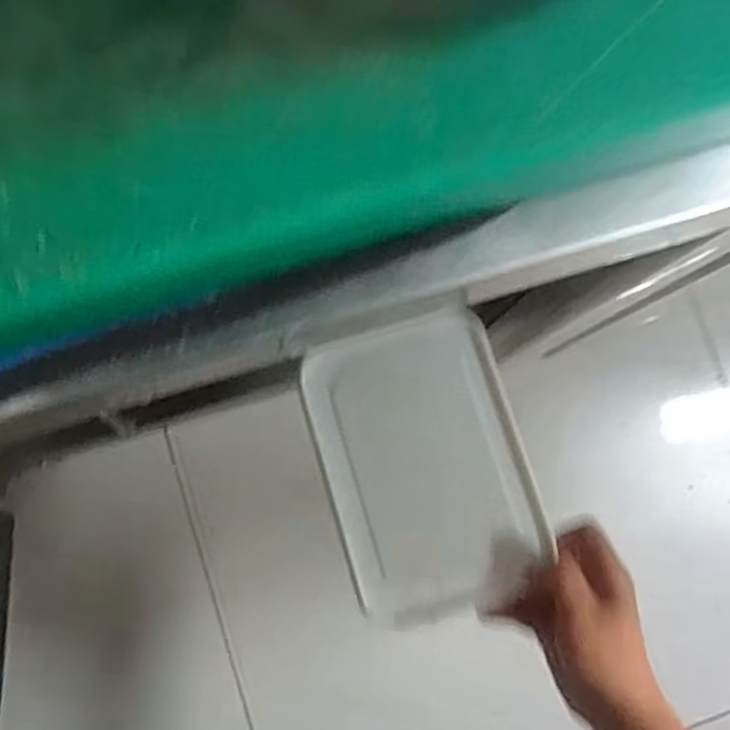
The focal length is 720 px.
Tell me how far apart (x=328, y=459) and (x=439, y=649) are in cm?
59.8

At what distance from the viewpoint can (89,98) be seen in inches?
8.10

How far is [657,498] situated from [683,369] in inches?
8.17

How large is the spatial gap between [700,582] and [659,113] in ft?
3.389

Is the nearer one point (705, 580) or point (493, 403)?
point (493, 403)

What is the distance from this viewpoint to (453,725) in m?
0.987

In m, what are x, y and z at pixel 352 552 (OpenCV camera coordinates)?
(-0.009, 0.133, 0.511)

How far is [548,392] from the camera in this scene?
1.201 m

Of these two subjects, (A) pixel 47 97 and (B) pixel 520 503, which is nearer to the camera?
(A) pixel 47 97

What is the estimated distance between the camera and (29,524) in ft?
3.259

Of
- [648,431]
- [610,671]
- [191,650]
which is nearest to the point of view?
[610,671]

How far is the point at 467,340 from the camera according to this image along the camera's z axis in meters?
0.547

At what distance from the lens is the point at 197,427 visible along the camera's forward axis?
999mm

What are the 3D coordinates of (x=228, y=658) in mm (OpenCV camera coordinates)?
(-186, 400, 989)

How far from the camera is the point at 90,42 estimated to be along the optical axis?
0.690ft

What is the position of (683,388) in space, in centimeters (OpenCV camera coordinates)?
(48.7, 3.5, 110.1)

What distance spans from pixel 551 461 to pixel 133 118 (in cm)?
109.8

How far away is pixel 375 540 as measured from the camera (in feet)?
1.702

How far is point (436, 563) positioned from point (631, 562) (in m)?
0.754

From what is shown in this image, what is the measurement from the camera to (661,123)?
247 mm

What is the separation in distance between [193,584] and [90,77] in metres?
0.892

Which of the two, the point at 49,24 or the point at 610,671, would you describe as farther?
the point at 610,671

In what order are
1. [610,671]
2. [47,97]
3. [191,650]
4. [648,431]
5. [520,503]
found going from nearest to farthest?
[47,97] < [610,671] < [520,503] < [191,650] < [648,431]
